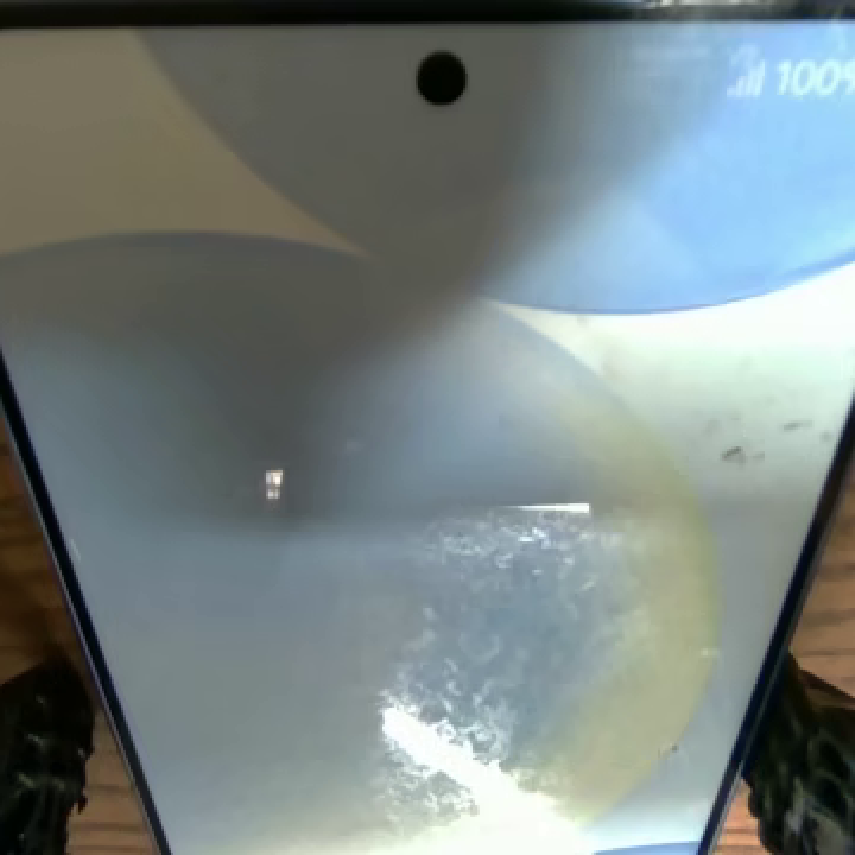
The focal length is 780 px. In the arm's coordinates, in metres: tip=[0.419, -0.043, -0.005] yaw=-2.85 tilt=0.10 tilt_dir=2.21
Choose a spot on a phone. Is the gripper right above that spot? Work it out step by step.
Phone: at (435, 274)
Spot straight below the gripper: (417, 702)
Gap right in the image ≈ 0.001 m
Gap up in the image ≈ 0.057 m
Image right, in the arm's axes = (cos(yaw), sin(yaw)) = (cos(-2.85), sin(-2.85)) = (-0.958, -0.287)
Image up, in the arm's axes = (-sin(yaw), cos(yaw)) = (0.287, -0.958)
Move = gap right × image right + gap up × image up = 0.001 × (-0.958, -0.287) + 0.057 × (0.287, -0.958) = (0.015, -0.055) m
Target = tip + move = (0.419, -0.043) + (0.015, -0.055) = (0.434, -0.098) m
Distance to move = √(0.015² + (-0.055)²) = 0.057 m
Lined up (within 0.02 m)? 0.057 ≥ 0.02, so no
